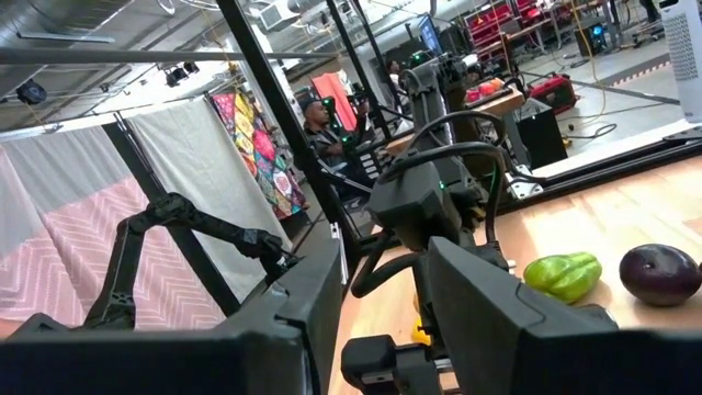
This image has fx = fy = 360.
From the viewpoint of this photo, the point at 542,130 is 2.28 m away.
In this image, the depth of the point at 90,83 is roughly 4.58 m.
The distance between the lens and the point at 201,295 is 2.61 m.
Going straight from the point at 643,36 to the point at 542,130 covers 3.67 m.
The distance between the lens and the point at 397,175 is 0.29 m.
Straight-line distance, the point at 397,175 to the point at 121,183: 2.62 m.
